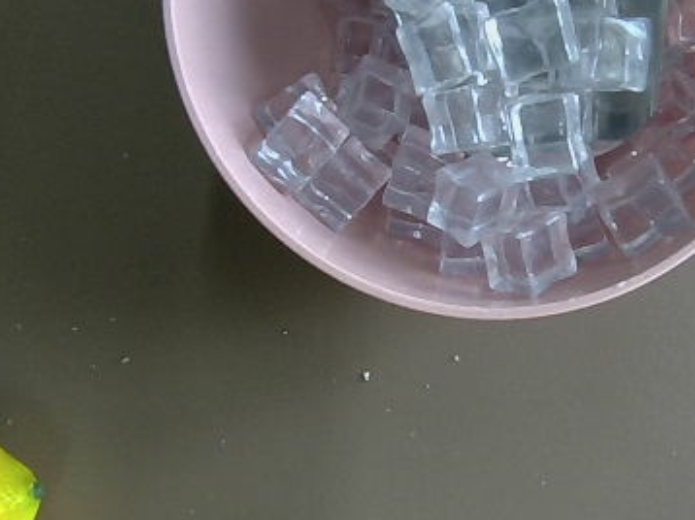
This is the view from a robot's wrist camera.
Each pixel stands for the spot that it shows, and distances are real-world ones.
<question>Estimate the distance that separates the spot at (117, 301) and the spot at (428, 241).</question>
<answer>around 13.7 cm</answer>
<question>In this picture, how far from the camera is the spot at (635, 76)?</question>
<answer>around 26.7 cm</answer>
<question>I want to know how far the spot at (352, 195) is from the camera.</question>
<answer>around 30.4 cm</answer>
